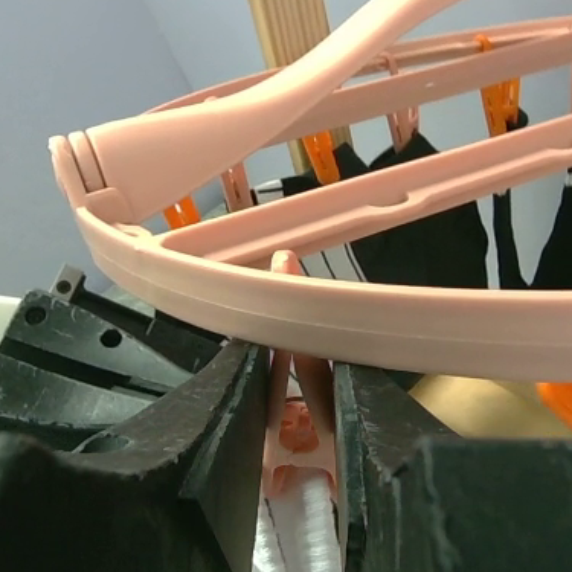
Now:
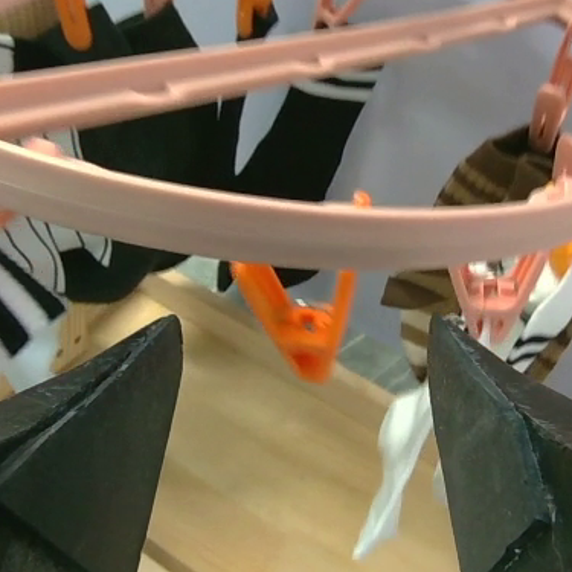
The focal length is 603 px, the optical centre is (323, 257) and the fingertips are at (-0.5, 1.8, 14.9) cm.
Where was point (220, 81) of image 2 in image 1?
[464, 181]
